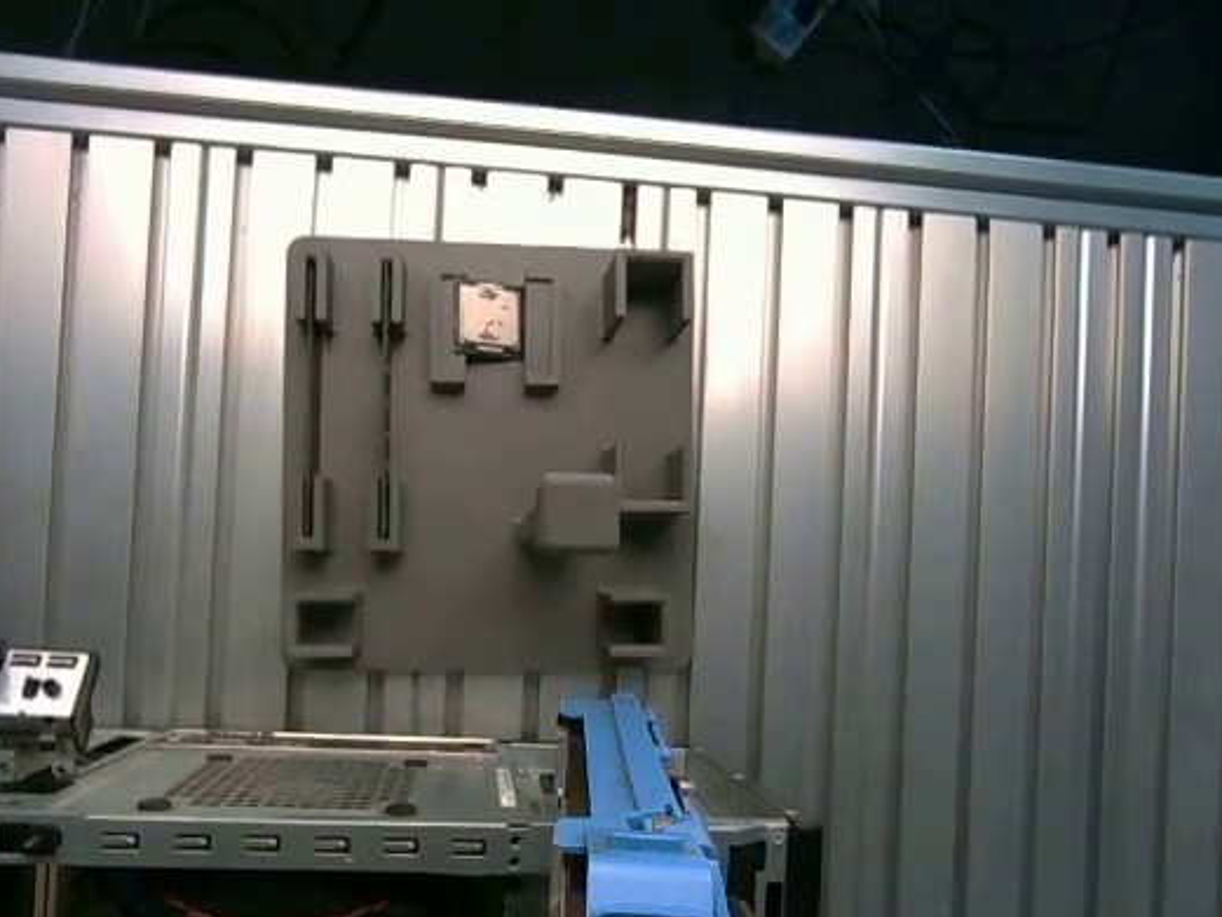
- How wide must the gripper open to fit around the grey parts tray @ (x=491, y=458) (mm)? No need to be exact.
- Around 200 mm
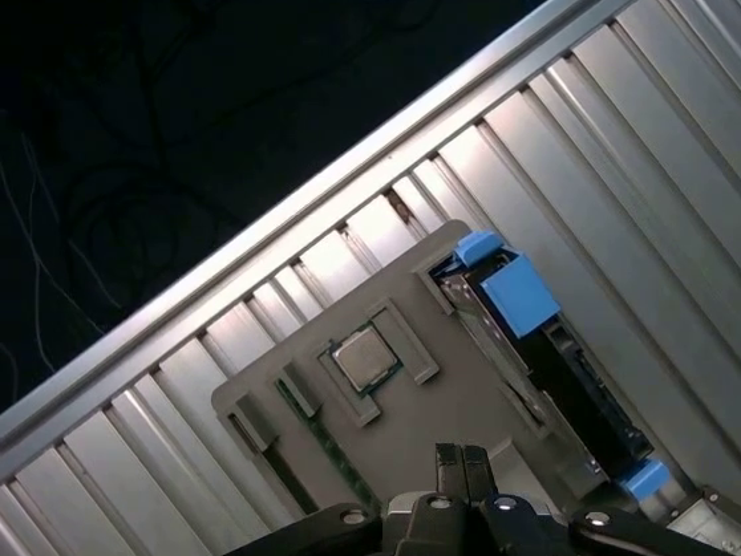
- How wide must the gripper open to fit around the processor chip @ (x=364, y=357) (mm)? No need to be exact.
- Around 32 mm
